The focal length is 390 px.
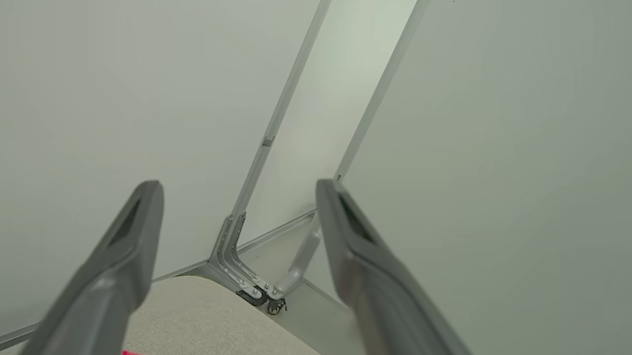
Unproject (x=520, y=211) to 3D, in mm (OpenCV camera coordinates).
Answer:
(388, 64, 812)

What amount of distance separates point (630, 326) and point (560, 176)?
0.955 feet

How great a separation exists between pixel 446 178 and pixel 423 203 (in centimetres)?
7.0

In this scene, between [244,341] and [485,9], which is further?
[485,9]

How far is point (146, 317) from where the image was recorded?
1.500 ft

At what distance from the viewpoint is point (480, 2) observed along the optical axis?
814 mm

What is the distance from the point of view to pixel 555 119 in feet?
2.568

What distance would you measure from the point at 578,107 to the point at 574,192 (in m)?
0.156

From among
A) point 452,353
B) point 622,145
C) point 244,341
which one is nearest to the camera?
point 452,353

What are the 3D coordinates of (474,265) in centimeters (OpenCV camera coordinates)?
(31.9, 17.7, 84.9)

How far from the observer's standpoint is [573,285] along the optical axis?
2.597 ft

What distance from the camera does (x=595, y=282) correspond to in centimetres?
78.1

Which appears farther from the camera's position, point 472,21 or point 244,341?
point 472,21

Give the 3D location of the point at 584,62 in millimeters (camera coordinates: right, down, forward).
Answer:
(483, -209, 764)

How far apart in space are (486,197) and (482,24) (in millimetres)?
345

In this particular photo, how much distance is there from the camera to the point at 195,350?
17.46 inches

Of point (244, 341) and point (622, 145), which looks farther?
point (622, 145)

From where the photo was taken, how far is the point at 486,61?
0.816 m

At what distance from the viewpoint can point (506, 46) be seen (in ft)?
2.638

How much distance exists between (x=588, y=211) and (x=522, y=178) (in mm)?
119

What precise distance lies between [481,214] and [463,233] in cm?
5.2

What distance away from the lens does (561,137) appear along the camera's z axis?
78.2 cm

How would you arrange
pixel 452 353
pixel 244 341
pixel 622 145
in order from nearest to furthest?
pixel 452 353, pixel 244 341, pixel 622 145
